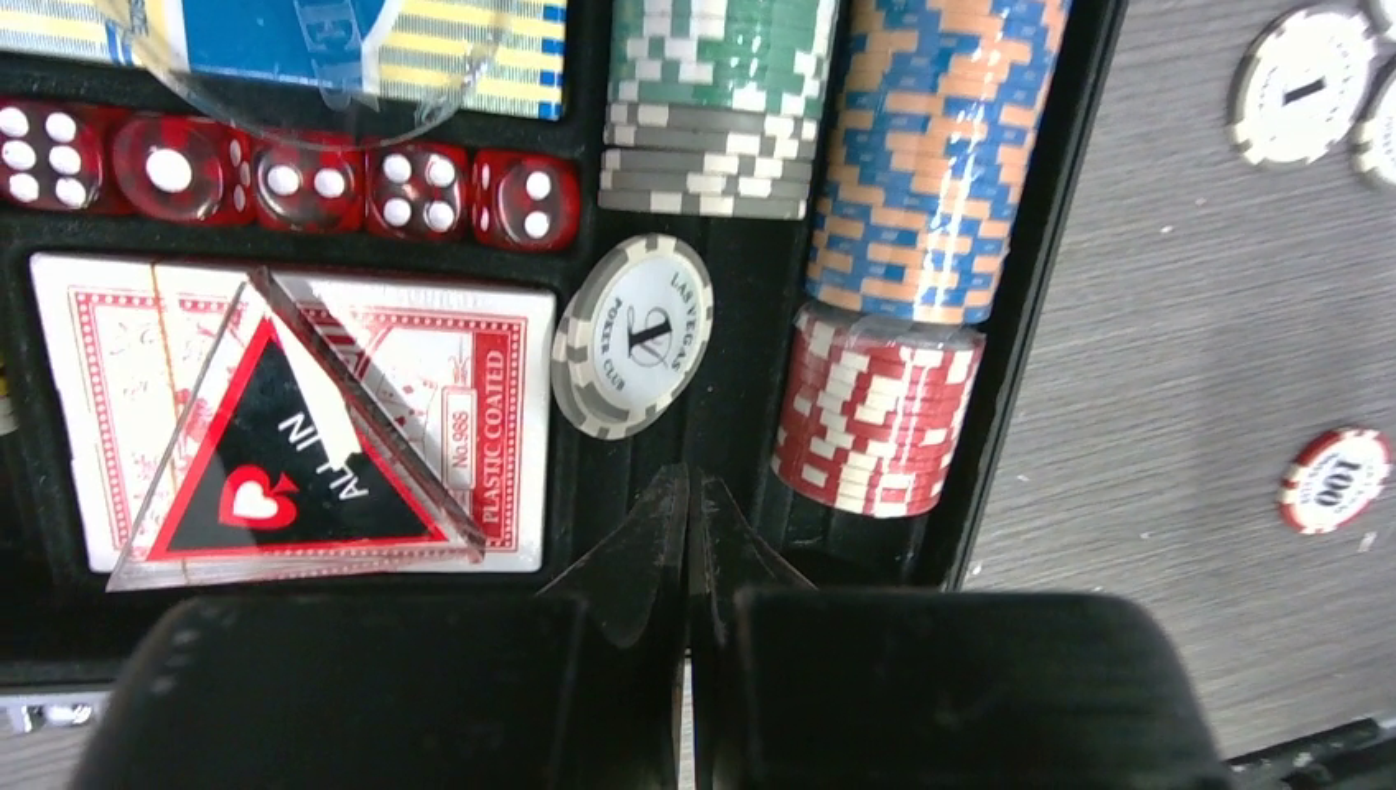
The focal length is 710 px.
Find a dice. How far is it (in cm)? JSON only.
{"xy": [525, 198], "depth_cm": 13.3}
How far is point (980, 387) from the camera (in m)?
0.163
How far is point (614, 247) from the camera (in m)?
0.142
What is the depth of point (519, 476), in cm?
15.4
